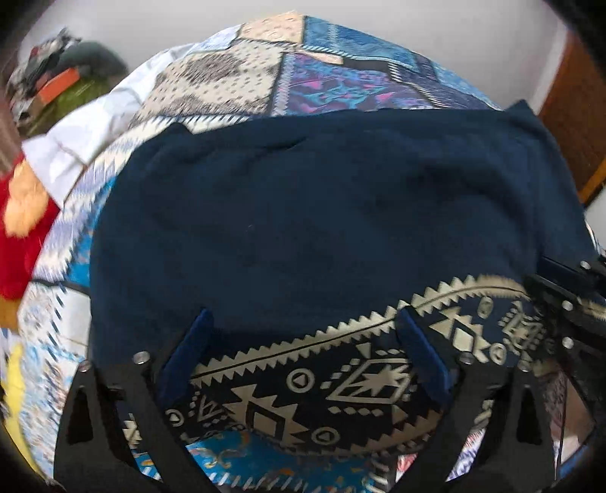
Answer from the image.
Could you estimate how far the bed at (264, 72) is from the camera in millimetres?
287 mm or so.
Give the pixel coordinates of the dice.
I can't tell, because I don't see any dice.
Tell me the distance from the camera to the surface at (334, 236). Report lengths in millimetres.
About 114 mm from the camera.
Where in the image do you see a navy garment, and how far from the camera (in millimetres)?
(322, 212), 118 mm
